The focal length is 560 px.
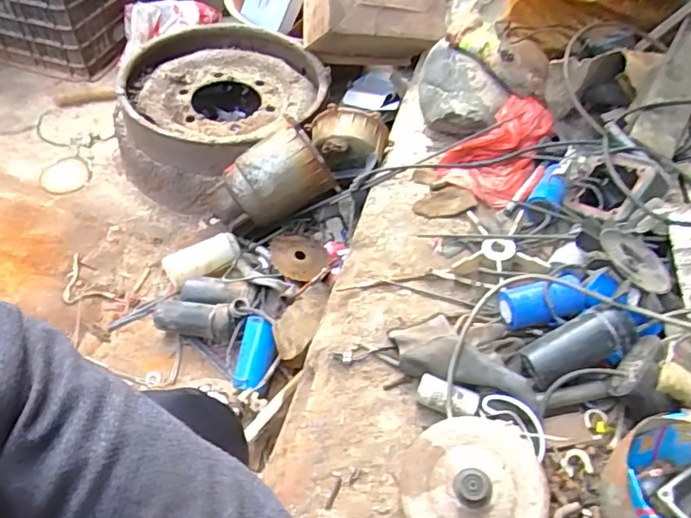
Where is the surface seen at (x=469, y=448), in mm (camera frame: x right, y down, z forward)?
(131, 200, 592)

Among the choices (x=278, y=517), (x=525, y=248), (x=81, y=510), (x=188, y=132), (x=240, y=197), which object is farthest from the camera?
(x=188, y=132)

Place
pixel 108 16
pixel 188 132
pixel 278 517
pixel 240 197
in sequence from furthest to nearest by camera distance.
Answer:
1. pixel 108 16
2. pixel 188 132
3. pixel 240 197
4. pixel 278 517

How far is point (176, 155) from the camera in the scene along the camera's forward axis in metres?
1.03

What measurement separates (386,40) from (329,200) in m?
0.42

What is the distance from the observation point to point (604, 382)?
25.33 inches

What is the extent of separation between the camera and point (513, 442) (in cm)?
60.7

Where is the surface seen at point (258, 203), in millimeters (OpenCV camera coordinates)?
(-143, -92, 927)

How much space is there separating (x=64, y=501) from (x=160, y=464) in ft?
0.13

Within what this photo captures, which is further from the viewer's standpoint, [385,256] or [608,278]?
[385,256]

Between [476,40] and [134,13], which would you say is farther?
[134,13]

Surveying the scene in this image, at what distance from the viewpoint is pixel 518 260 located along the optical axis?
0.77m

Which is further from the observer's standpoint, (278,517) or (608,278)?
(608,278)

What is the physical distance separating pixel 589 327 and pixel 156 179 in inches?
31.85

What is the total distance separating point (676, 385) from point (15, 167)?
1.21 metres

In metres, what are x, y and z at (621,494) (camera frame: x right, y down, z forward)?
(0.258, 0.221, 0.526)

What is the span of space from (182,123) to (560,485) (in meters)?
0.92

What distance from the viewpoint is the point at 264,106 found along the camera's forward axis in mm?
1163

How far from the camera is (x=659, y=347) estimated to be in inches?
24.74

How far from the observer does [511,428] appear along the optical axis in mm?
626

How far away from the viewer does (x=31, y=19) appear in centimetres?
130.4

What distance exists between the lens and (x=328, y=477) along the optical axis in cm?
62.3

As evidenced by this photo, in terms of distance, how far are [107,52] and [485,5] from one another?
93.0cm
